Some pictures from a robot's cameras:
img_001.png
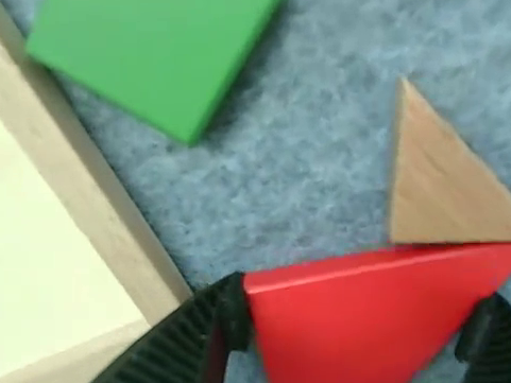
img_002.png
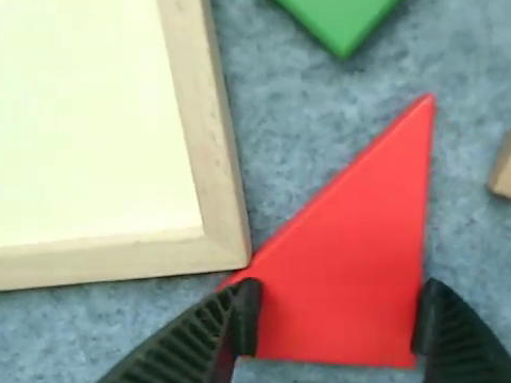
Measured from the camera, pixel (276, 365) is 0.138 metres away.
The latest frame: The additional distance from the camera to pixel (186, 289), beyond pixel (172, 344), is 0.038 metres.
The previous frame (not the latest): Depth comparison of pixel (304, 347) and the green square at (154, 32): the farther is pixel (304, 347).
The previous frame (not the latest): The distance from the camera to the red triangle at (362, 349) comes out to 0.112 metres.
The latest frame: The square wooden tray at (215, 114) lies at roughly 0.109 metres from the camera.
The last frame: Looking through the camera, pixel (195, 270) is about 0.121 metres away.
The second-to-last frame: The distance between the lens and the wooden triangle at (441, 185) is 0.098 metres.
